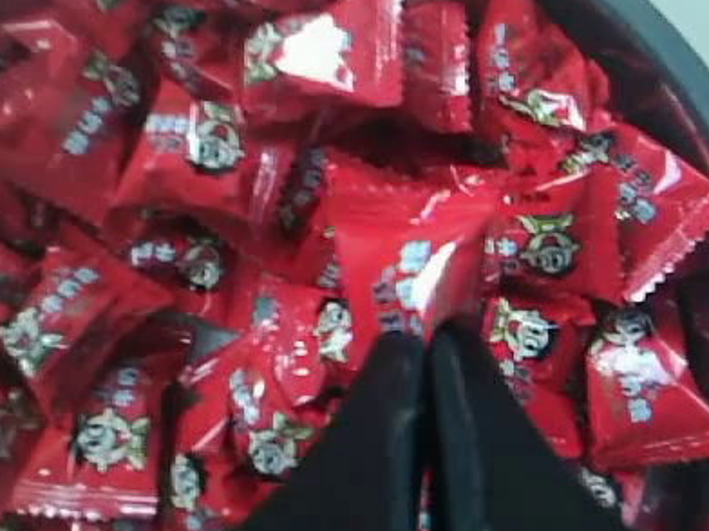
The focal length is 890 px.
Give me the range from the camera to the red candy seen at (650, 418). 7.5 in
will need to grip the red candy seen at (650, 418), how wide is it 0.9 in
